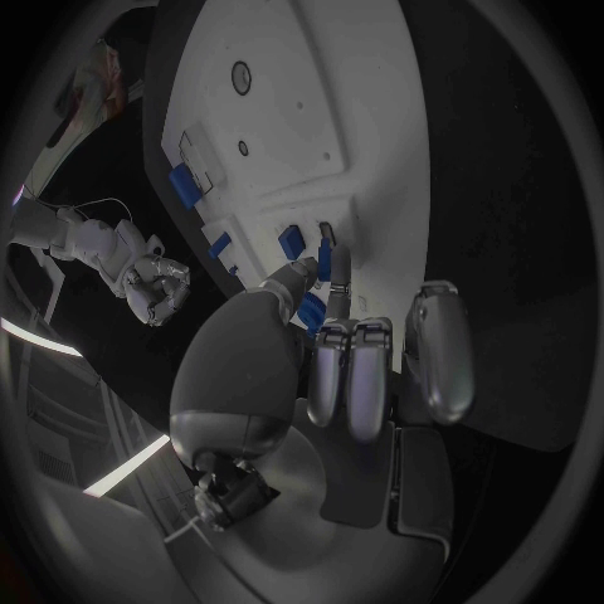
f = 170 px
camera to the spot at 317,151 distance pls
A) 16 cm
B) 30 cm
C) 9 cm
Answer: C
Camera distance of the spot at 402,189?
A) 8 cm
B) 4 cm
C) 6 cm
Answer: A
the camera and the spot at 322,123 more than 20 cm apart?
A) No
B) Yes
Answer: A
